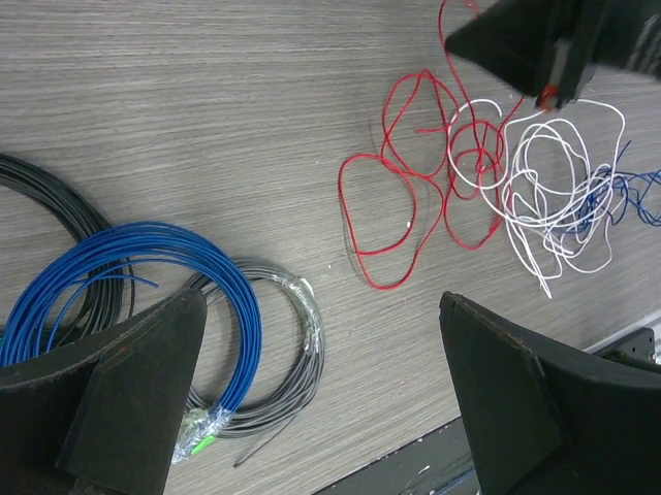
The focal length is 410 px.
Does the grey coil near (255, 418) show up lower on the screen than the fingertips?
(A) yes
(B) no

(A) yes

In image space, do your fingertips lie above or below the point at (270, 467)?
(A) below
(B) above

(B) above

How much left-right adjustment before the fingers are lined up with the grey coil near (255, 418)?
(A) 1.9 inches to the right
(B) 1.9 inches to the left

(B) 1.9 inches to the left

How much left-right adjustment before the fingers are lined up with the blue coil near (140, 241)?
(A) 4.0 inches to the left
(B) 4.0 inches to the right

(A) 4.0 inches to the left

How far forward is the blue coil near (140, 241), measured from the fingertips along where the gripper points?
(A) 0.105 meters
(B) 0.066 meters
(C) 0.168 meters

(B) 0.066 meters

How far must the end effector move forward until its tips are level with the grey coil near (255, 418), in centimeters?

0.8 centimeters.

